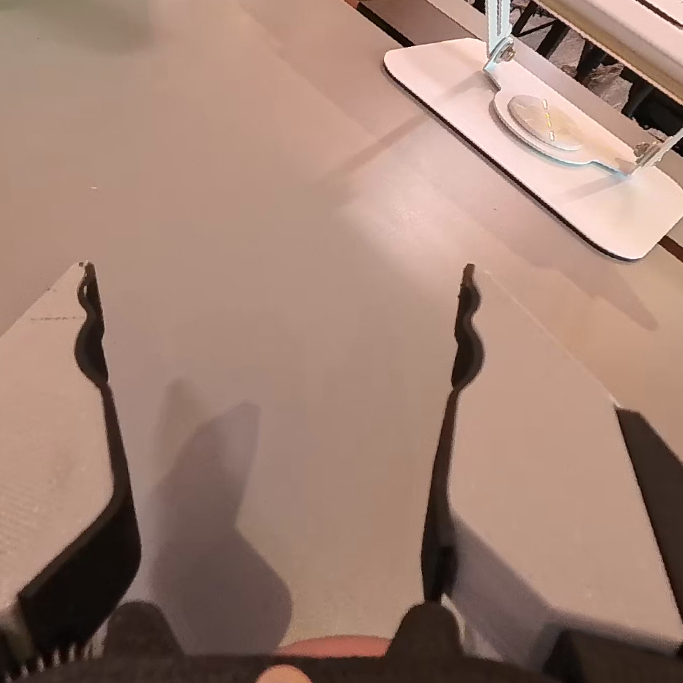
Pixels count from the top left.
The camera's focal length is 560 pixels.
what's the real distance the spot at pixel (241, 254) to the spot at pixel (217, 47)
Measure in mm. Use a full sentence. As the crow flies, the spot at pixel (241, 254) to the spot at pixel (217, 47) is 174 mm.
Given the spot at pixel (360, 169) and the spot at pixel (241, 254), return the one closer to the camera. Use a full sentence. Between the spot at pixel (360, 169) and the spot at pixel (241, 254), the one that comes first in depth is the spot at pixel (241, 254).
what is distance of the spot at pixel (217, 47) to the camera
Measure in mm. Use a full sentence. The estimated depth of the spot at pixel (217, 47) from the camera is 332 mm.
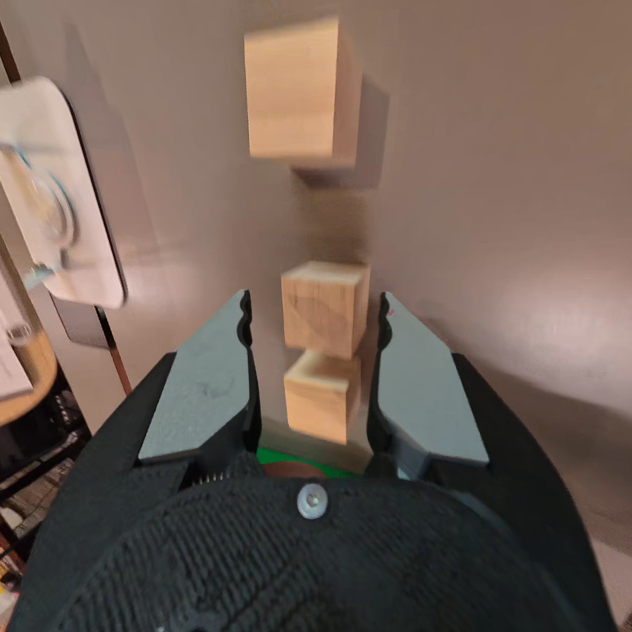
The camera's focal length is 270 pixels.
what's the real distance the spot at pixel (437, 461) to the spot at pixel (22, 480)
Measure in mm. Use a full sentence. As the crow flies, the spot at pixel (437, 461) to the spot at pixel (22, 480) is 3083 mm.
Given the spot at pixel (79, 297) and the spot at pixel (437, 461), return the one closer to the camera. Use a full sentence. Between the spot at pixel (79, 297) and the spot at pixel (437, 461), the one that comes first in depth is the spot at pixel (437, 461).
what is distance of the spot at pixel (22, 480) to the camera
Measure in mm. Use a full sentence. The estimated depth of the spot at pixel (22, 480) from the camera is 1926 mm.
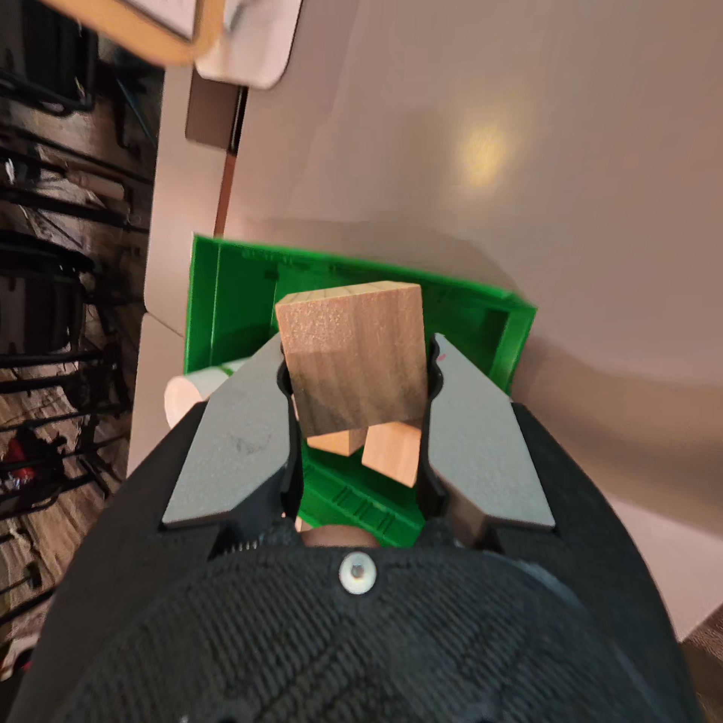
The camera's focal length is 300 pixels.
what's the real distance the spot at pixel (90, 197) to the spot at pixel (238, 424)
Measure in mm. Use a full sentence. As the crow flies, the spot at pixel (90, 197) to the spot at pixel (238, 424) is 2845 mm.
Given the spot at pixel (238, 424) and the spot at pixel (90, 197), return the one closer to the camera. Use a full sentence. Between the spot at pixel (238, 424) and the spot at pixel (90, 197), the one that comes first in depth is the spot at pixel (238, 424).
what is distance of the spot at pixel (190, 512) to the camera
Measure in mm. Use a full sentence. The estimated depth of the spot at pixel (190, 512) from the camera is 62 mm.
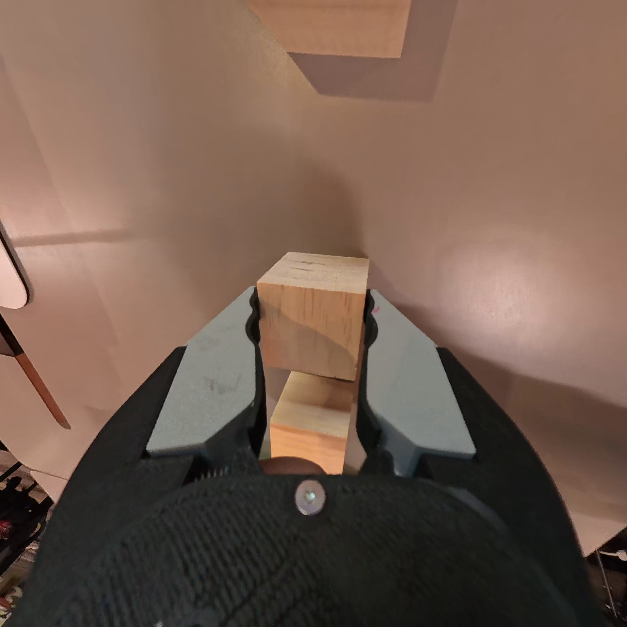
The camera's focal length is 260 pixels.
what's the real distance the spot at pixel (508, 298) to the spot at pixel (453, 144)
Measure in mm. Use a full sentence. As the crow flies, the spot at pixel (508, 298) to the spot at pixel (453, 144) is 89 mm.
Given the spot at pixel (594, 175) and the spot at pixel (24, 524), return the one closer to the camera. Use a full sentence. Between the spot at pixel (594, 175) and the spot at pixel (24, 524), the one that comes first in depth is the spot at pixel (594, 175).
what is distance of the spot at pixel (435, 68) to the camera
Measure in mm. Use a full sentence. The estimated depth of the spot at pixel (435, 68) from the camera is 111 mm.
